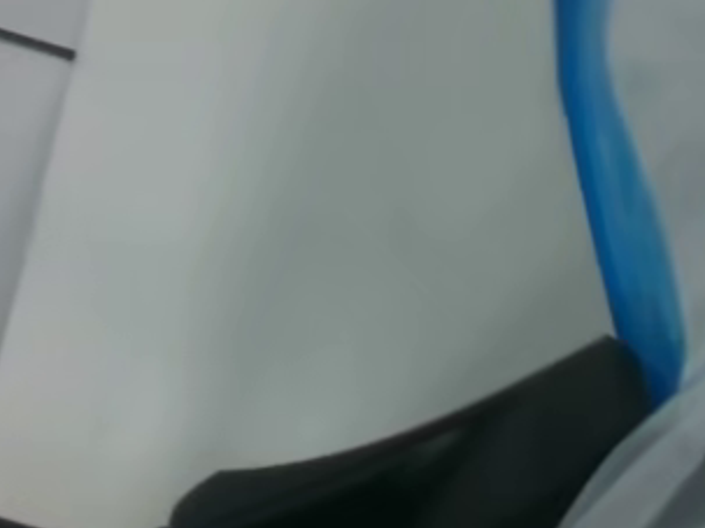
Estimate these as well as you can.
Estimate, in the real 3D scene, the distance from the point at (89, 201) to the point at (184, 468). (Unit: m) Digits only. 0.195
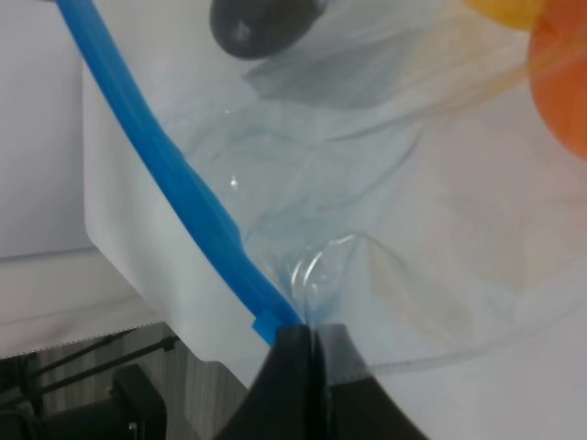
Estimate, in the real 3D scene, the distance from the point at (533, 196) to the point at (448, 21). (Unit: m) Digits only. 0.104
